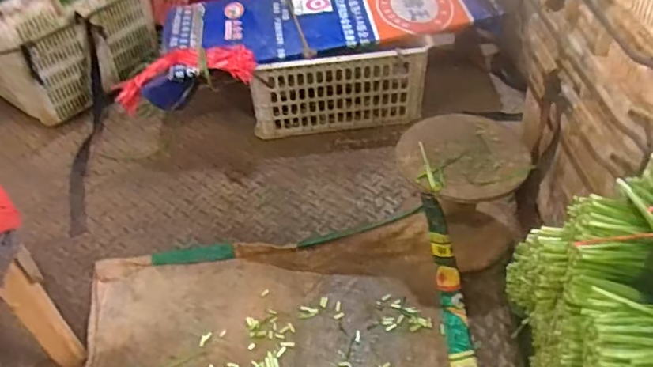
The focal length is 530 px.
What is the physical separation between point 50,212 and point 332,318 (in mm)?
721

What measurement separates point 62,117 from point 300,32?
2.277ft

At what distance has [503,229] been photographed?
1131mm

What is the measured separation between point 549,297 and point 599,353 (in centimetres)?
15.5

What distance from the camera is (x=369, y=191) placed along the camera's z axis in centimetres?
124.4

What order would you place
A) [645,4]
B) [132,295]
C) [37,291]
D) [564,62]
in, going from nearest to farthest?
[645,4]
[37,291]
[564,62]
[132,295]

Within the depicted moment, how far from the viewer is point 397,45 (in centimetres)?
129.3

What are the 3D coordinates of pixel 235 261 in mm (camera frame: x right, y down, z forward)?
(-188, 162, 1110)

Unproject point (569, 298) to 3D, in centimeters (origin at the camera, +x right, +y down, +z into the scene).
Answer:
(30.0, 14.2, 66.0)

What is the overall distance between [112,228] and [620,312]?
101.4 centimetres

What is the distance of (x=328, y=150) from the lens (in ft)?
4.479

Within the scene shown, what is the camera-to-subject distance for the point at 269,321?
39.41 inches

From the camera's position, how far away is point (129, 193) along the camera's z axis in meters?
1.283

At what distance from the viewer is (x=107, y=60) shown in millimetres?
1464

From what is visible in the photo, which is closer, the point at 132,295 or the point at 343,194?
the point at 132,295

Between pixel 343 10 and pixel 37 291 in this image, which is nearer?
pixel 37 291

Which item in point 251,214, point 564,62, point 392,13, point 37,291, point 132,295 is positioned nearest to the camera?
point 37,291

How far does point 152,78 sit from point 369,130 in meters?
0.552

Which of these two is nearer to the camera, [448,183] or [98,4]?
[448,183]

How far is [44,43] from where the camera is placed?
133.7 cm

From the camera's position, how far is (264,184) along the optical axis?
127.4 cm

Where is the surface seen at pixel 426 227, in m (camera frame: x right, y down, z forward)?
(0.193, 0.085, 1.033)

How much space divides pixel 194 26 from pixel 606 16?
977 millimetres
